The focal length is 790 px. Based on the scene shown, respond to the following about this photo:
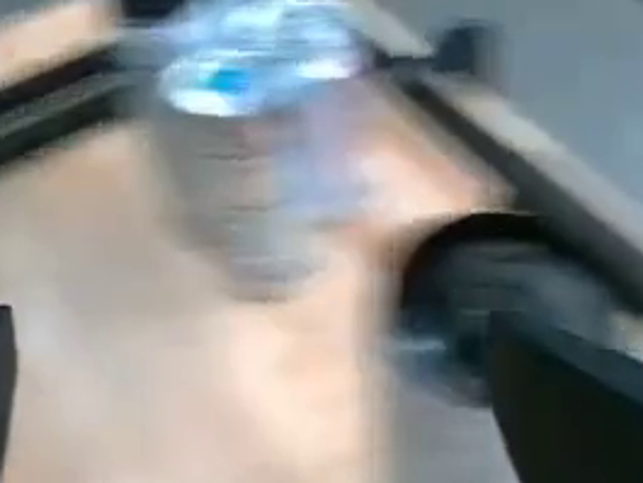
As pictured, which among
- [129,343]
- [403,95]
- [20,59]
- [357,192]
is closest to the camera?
[129,343]

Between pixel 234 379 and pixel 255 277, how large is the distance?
5.4 cm

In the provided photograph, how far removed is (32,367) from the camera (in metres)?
0.414

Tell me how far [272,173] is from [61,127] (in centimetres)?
23.1

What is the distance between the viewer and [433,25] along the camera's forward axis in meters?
2.020

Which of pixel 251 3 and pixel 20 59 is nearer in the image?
pixel 251 3

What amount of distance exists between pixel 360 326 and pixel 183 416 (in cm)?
10.3

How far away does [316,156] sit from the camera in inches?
15.86

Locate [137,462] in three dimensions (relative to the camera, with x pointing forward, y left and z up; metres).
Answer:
(0.377, 0.090, -0.107)

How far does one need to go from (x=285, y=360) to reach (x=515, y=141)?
19.4 cm

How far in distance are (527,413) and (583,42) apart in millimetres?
1985

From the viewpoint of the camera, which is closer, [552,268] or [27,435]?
[552,268]

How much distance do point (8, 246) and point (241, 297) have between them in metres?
0.159

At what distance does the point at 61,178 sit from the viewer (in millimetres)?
511

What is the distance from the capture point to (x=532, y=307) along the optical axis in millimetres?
186

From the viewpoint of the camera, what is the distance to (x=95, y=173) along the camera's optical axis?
511mm

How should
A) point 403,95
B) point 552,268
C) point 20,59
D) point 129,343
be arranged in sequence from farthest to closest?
point 20,59, point 403,95, point 129,343, point 552,268

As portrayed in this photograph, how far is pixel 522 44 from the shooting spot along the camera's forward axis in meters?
1.947

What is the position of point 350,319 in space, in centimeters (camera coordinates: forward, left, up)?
(42.5, -1.3, -4.1)

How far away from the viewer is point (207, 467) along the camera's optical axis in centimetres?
37.4

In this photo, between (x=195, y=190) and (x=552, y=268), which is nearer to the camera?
(x=552, y=268)

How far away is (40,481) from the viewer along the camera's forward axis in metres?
0.371

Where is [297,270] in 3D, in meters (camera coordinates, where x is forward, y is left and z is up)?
(0.423, 0.015, -0.015)
